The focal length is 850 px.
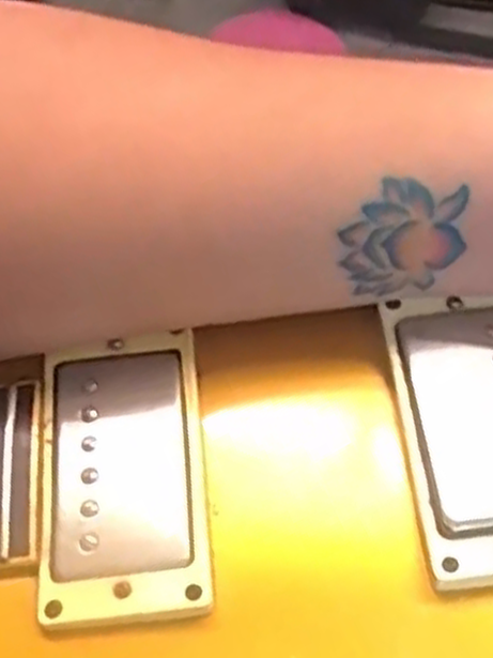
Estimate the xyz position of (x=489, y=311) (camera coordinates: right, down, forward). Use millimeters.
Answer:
(73, -5, 254)

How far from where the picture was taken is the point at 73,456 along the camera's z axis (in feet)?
0.79

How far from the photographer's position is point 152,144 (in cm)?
23.0

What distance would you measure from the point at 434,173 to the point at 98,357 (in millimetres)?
112

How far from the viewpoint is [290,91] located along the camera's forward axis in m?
0.24

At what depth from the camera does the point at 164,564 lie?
8.71 inches

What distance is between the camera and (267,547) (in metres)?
0.23

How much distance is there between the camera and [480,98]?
0.734 ft

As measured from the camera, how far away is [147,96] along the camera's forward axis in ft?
0.75

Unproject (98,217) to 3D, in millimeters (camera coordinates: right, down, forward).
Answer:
(-39, -29, 235)

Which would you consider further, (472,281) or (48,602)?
(472,281)

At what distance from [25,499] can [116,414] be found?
0.04 meters

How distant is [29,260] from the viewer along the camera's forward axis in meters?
0.24

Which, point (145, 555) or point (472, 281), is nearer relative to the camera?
point (145, 555)

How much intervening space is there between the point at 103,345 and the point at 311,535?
0.09m

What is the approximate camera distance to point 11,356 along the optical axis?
0.856 ft

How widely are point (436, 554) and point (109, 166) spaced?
132 mm

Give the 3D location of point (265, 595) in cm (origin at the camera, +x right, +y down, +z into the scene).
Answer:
(0.5, 7.1, 22.0)

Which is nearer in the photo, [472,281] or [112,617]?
[112,617]

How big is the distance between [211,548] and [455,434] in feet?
0.24
